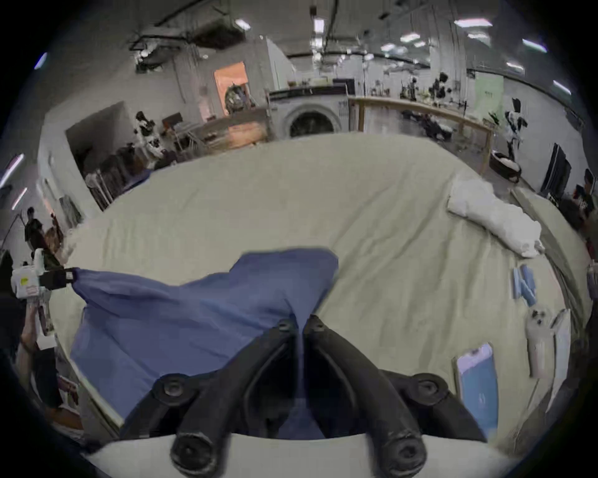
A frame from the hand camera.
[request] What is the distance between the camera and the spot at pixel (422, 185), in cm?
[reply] Estimated at 38 centimeters.
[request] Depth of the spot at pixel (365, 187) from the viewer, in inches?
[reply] 15 inches, roughly.
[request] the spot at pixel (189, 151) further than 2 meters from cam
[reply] Yes.
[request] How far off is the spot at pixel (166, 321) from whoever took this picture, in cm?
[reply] About 20 centimeters.
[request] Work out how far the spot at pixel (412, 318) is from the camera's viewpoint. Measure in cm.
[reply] It's about 19 centimeters away.
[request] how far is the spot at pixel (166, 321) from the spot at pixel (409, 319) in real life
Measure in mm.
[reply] 342 millimeters
